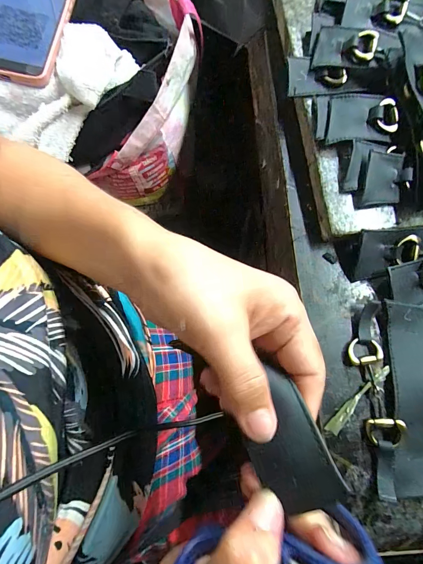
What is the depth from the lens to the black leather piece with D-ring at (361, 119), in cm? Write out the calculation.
Edges: (314, 121), (399, 117)
Actual size across the line of sight: about 6.8 cm
Size in the image = sqrt((399 - 314)^2 + (121 - 117)^2) = 85 px
Focal length: about 300 px
Depth = focal length * actual size / size in the image = 300 * 6.8 / 85 = 24.0 cm
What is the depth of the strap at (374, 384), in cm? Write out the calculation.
Edges: (359, 317), (397, 502)
Actual size across the line of sight: about 13.5 cm
Size in the image = sqrt((397 - 359)^2 + (502 - 317)^2) = 189 px
Depth = focal length * actual size / size in the image = 300 * 13.5 / 189 = 21.4 cm
